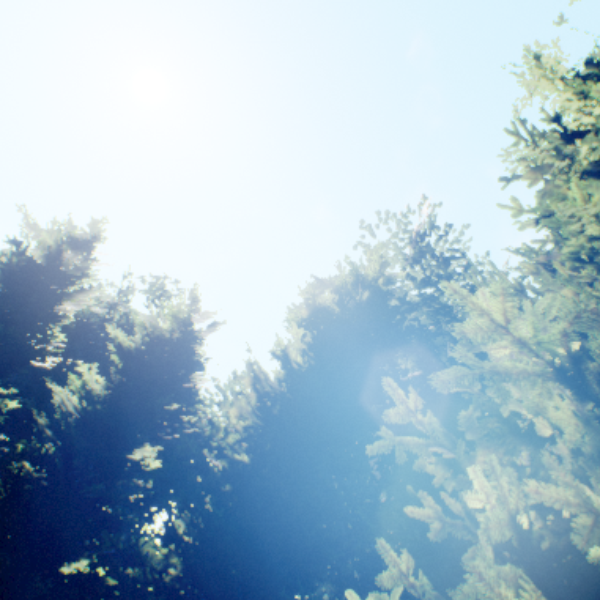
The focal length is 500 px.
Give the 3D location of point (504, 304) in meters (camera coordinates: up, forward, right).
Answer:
(-0.06, 4.84, 2.06)

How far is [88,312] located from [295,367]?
87.2 feet

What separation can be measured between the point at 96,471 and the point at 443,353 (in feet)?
49.5

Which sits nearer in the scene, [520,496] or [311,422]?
[520,496]

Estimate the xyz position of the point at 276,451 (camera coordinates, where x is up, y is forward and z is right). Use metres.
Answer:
(-4.08, 13.44, -0.57)

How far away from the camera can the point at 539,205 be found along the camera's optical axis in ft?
43.5

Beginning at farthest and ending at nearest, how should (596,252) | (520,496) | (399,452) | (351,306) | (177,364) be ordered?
1. (351,306)
2. (177,364)
3. (596,252)
4. (399,452)
5. (520,496)

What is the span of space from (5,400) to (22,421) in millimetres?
19769

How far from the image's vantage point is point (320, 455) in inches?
565

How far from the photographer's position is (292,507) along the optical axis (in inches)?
465

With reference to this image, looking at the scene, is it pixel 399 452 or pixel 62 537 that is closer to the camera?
pixel 399 452

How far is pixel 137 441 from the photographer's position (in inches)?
571

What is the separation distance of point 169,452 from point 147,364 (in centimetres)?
2502

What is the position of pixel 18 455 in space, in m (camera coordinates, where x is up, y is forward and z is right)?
(-4.09, 13.69, -7.19)

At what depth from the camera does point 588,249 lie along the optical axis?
8.55 metres

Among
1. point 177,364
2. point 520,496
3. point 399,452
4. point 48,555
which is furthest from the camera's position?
point 177,364

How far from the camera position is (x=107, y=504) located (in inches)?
540

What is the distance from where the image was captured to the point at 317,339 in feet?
50.8

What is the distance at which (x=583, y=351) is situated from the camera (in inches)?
305

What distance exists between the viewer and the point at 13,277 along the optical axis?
17421mm

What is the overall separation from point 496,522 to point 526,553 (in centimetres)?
58

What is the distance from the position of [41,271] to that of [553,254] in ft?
49.9

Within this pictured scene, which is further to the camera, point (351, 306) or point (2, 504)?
point (351, 306)
